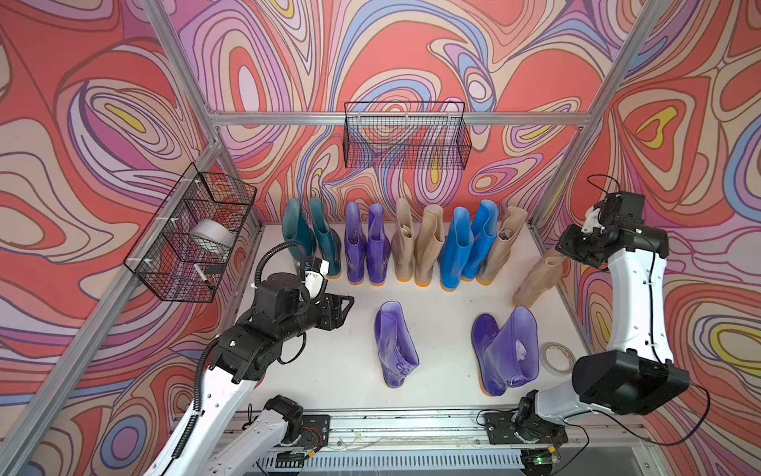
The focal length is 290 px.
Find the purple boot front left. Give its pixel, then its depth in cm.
(400, 356), 60.6 cm
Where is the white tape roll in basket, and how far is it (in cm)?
(209, 229), 75.6 cm
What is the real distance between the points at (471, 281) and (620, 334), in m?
0.603
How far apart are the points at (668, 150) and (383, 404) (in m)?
0.945
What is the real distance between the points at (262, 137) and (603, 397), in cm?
109.3
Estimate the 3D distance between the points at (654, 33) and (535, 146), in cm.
36.8
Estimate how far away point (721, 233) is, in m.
0.569
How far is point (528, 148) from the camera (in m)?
1.017
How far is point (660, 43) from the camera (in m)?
0.704
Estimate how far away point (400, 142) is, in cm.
99.8
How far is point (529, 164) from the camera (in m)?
1.064
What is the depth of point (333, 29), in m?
0.760
